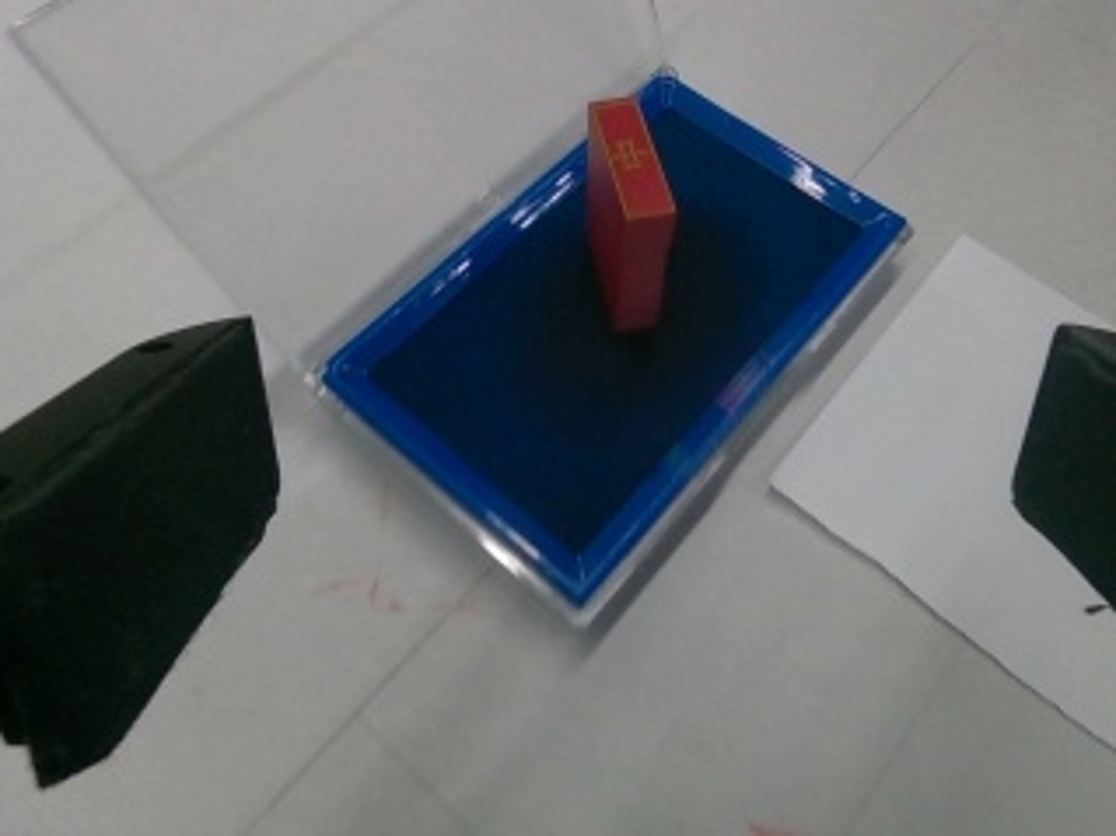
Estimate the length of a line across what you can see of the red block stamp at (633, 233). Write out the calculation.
True size ≈ 5.1 cm
Opposite edges: (633, 96), (633, 330)
Size in pixels = 330 - 96 = 234 px
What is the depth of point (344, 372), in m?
0.177
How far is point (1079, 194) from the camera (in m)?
0.226
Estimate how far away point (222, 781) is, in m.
0.154
